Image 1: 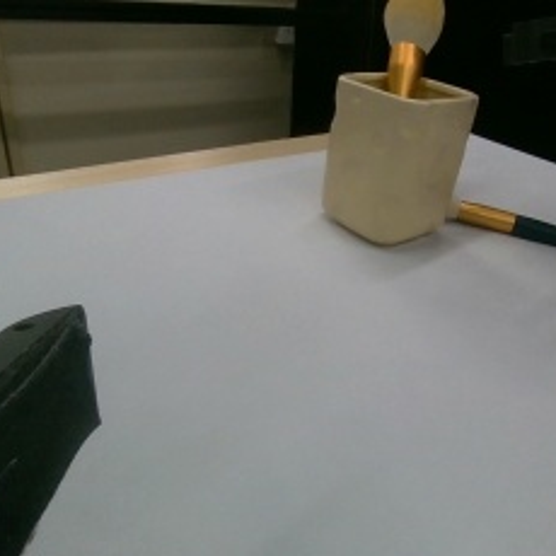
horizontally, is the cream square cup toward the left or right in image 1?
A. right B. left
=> A.
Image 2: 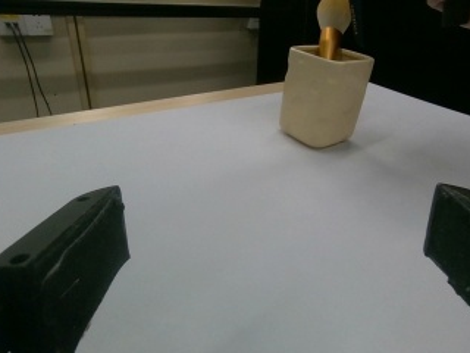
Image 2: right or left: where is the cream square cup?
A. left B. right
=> B.
